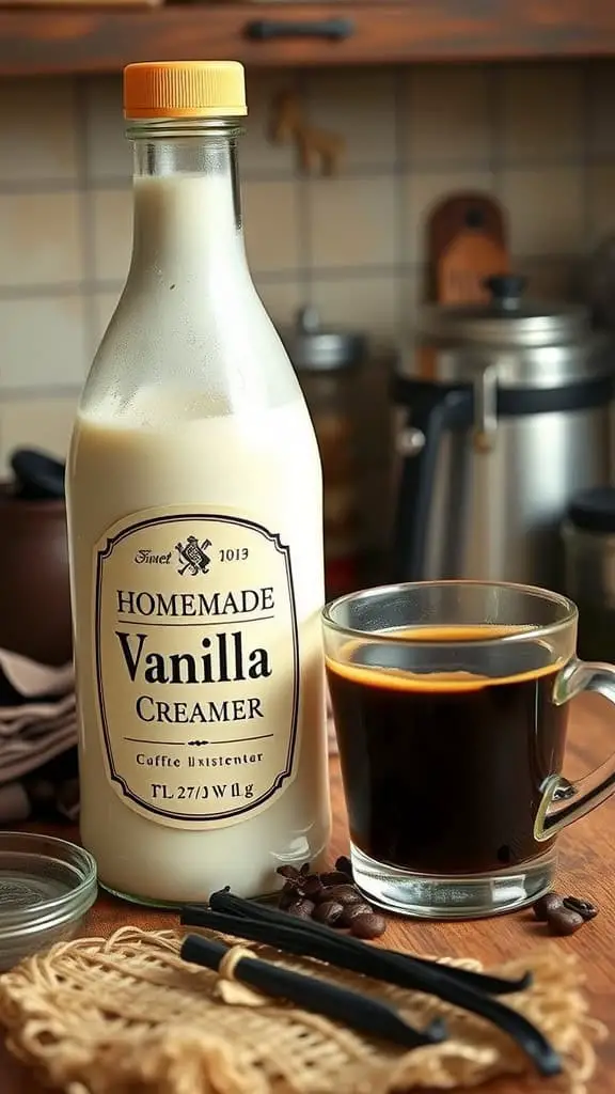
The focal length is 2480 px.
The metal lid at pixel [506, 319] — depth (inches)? 49 in
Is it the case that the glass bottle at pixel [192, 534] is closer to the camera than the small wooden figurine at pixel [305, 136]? yes
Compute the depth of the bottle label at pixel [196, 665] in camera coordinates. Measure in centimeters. 80 cm
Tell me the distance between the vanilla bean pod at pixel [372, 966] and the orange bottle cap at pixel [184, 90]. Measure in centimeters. 28 cm
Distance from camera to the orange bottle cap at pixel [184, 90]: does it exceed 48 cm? yes
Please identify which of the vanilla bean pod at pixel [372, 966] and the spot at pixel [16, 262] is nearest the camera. the vanilla bean pod at pixel [372, 966]
